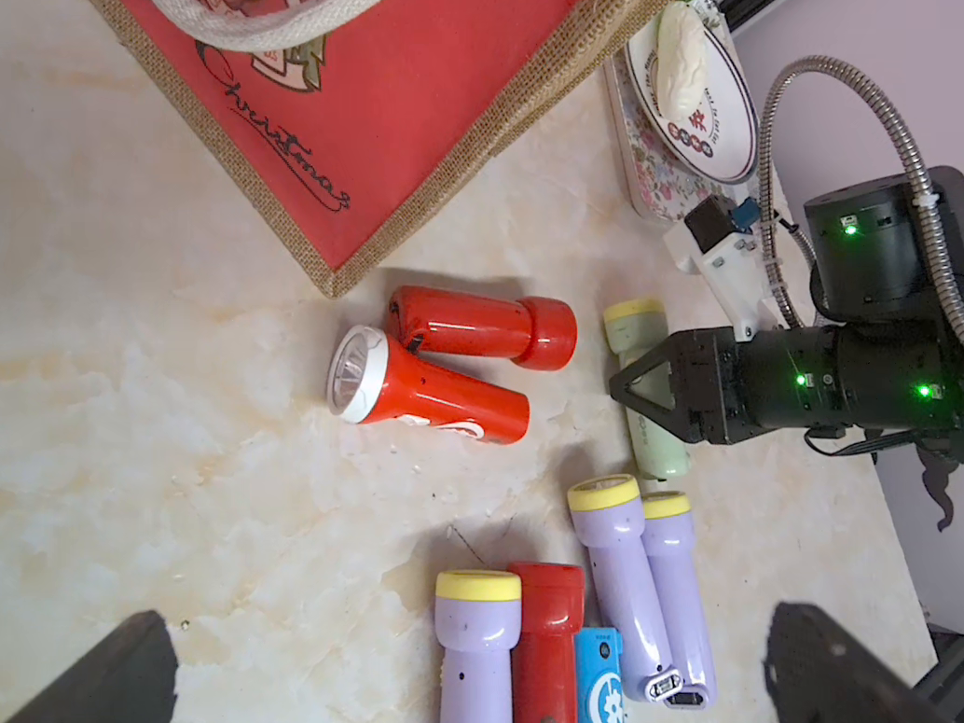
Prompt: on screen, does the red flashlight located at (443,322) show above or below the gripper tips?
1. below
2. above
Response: 2

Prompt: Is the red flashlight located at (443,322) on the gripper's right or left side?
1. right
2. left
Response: 2

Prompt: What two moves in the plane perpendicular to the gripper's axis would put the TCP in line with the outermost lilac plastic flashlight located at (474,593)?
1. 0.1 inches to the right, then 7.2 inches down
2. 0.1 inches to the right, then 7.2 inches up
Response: 1

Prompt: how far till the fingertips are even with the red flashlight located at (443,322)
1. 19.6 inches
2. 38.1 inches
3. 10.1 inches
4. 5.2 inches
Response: 3

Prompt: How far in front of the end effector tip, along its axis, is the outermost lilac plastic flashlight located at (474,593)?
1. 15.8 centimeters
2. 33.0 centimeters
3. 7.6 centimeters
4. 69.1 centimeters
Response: 1

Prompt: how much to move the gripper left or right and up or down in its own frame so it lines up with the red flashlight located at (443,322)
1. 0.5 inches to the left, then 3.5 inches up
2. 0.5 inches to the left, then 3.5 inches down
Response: 2

